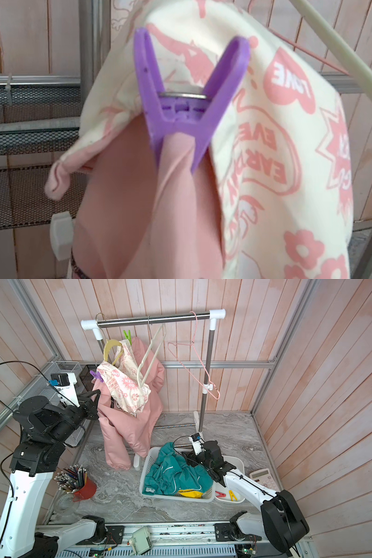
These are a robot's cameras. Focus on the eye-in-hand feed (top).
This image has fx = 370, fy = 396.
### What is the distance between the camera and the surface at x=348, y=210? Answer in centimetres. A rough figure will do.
18 centimetres

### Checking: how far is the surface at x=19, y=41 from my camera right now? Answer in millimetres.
493 millimetres

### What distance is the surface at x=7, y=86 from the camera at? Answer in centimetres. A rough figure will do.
49 centimetres

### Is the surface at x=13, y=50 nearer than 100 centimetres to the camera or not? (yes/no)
yes

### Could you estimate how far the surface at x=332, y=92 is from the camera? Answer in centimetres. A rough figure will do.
17 centimetres

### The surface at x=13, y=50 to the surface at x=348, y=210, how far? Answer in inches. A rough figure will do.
19 inches

